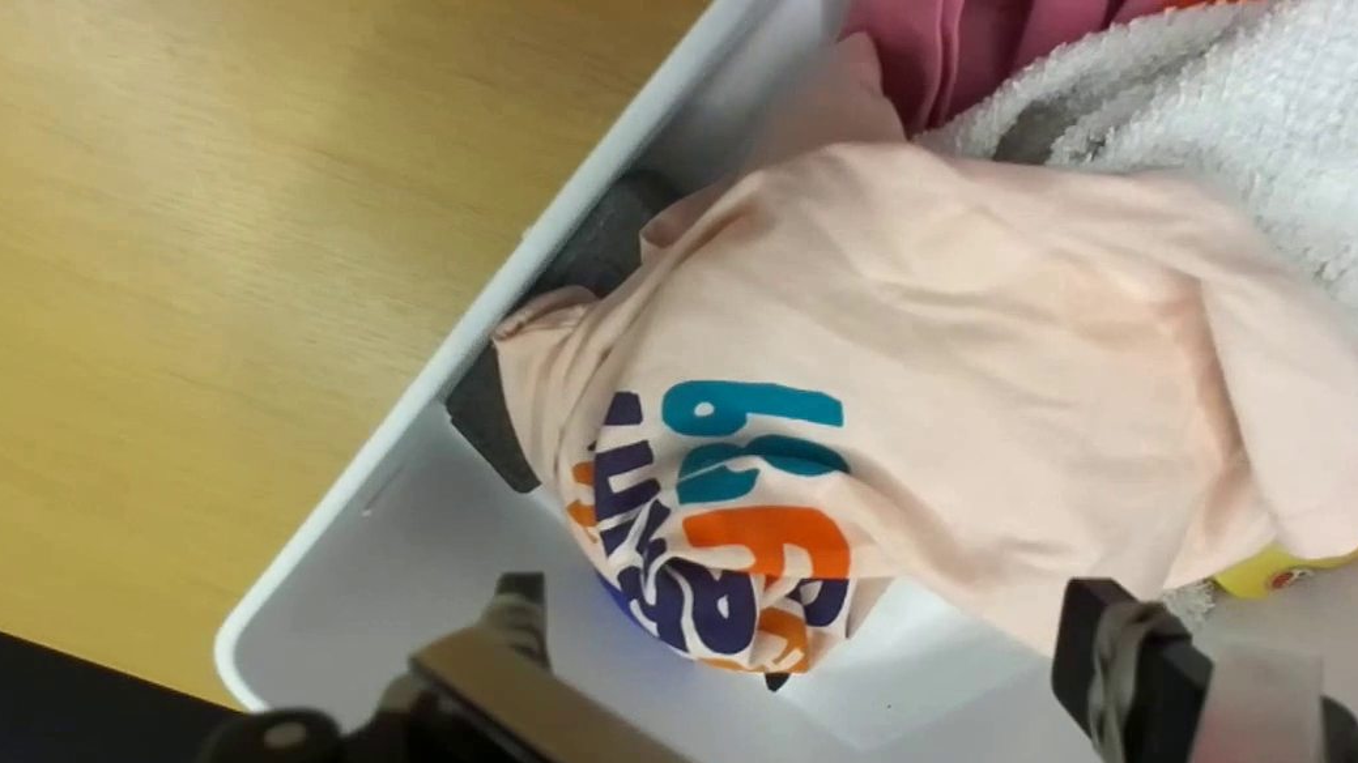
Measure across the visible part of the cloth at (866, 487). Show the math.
Real size ≈ 18.1 cm
Opposite edges: (674, 646), (1215, 200)
Apparent size = √((1215 − 674)² + (646 − 200)²) = 701 px
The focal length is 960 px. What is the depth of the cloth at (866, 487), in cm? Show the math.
Depth = focal length × real size ÷ apparent size = 960 × 18.1 ÷ 701 = 24.8 cm
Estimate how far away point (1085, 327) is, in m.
0.23
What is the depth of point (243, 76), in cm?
35.0
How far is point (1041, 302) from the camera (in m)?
0.23
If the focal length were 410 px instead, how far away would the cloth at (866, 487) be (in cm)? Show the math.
Depth = focal length × real size ÷ apparent size = 410 × 18.1 ÷ 701 = 10.6 cm
